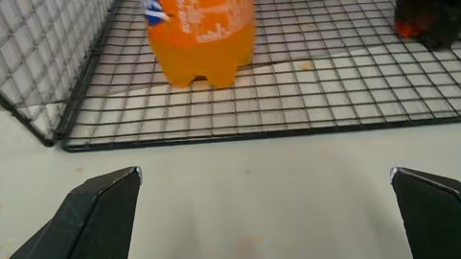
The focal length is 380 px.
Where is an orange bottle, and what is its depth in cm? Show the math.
Position in the image: (194, 2)
Endpoints: (144, 10), (253, 5)
Size in the image = √((253 - 144)² + (10 - 5)²) = 109 px
Real size ≈ 5.5 cm
Depth = focal length × real size / size in the image = 380 × 5.5 / 109 = 19.2 cm
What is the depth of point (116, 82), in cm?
23.4
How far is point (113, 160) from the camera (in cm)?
18.9
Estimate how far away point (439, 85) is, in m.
0.207
